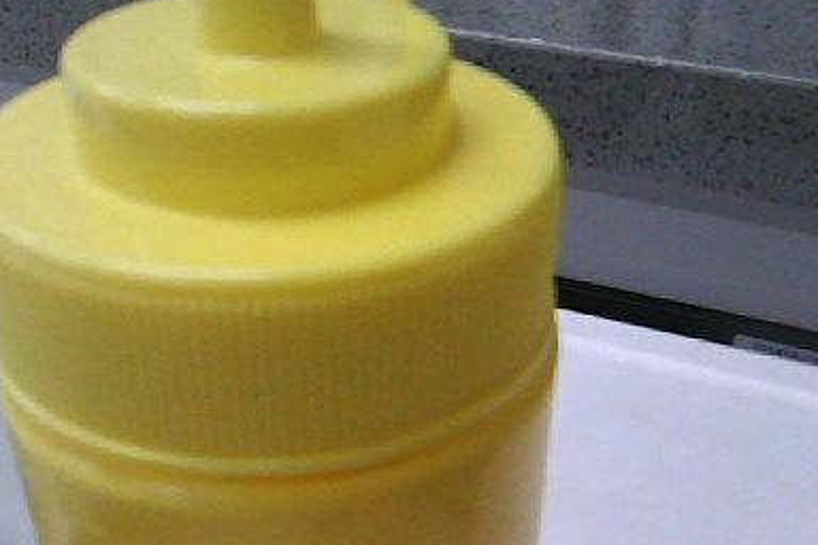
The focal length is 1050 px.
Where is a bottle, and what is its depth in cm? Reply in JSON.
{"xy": [260, 235], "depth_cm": 9.0}
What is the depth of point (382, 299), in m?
0.089
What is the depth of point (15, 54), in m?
0.434
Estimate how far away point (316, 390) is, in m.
0.091
